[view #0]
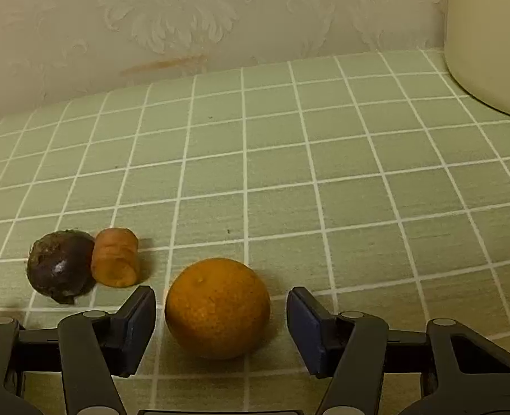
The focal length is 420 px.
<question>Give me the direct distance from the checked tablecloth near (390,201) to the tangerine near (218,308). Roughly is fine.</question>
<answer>roughly 11 cm</answer>
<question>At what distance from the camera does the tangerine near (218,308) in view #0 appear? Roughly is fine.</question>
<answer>roughly 14 cm</answer>
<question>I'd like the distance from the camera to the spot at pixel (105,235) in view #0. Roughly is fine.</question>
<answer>roughly 19 cm</answer>
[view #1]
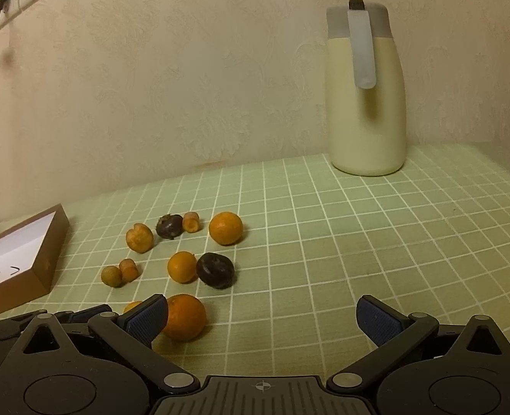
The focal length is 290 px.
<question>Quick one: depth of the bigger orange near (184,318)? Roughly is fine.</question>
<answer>roughly 22 cm</answer>
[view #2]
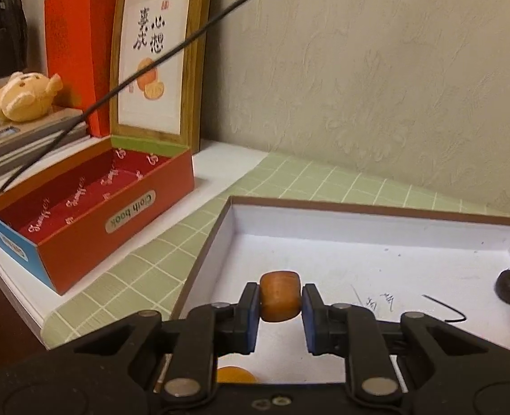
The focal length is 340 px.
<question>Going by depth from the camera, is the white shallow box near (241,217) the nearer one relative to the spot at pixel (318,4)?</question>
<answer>yes</answer>
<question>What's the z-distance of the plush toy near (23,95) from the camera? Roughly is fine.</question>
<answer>roughly 55 cm</answer>
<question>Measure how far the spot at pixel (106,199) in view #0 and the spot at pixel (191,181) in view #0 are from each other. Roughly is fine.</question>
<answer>roughly 5 cm</answer>
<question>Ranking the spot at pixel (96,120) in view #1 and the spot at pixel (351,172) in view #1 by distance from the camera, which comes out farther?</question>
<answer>the spot at pixel (96,120) in view #1</answer>
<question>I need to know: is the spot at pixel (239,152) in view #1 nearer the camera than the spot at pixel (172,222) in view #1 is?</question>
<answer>no</answer>
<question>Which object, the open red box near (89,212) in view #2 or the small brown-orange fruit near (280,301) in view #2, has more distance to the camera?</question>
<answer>the open red box</answer>
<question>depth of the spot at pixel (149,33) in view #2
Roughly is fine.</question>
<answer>roughly 53 cm</answer>
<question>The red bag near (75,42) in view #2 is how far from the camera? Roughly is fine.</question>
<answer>roughly 58 cm</answer>
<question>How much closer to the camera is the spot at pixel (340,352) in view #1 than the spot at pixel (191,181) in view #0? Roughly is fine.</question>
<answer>5 cm</answer>
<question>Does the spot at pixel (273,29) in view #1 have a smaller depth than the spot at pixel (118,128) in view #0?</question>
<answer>no</answer>
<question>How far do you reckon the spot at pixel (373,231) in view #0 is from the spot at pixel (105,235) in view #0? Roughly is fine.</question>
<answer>roughly 13 cm</answer>
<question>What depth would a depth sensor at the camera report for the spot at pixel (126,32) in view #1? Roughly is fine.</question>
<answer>roughly 42 cm</answer>
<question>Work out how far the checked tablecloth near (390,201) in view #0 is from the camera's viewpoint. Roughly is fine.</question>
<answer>roughly 21 cm</answer>
